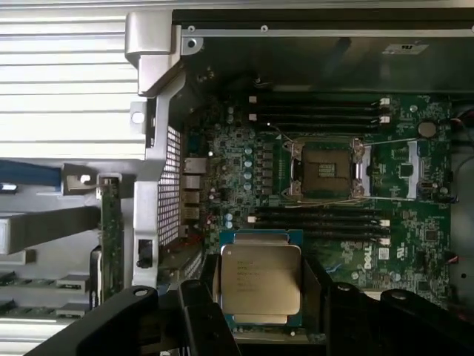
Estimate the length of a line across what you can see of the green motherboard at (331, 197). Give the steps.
Real size ≈ 28.5 cm
Edges: (200, 195), (449, 200)
Size in the image = √((449 - 200)² + (200 - 195)²) = 249 px
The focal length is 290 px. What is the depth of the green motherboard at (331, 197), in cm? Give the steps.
Distance from the camera = focal length · real size / size in the image = 290 · 28.5 / 249 = 33.2 cm
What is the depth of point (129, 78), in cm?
37.8
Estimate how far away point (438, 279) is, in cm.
33.0
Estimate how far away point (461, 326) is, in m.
0.079
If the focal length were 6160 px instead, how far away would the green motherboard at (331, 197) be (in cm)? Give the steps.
Distance from the camera = focal length · real size / size in the image = 6160 · 28.5 / 249 = 705.1 cm
